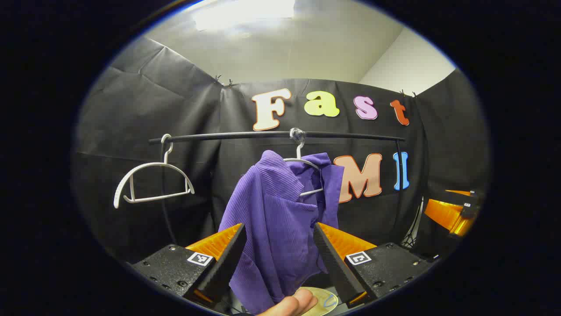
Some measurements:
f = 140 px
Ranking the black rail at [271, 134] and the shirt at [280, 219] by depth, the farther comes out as the black rail.
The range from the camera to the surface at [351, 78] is 170.1 cm.
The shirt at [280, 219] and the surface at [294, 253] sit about 7.2 cm from each other.
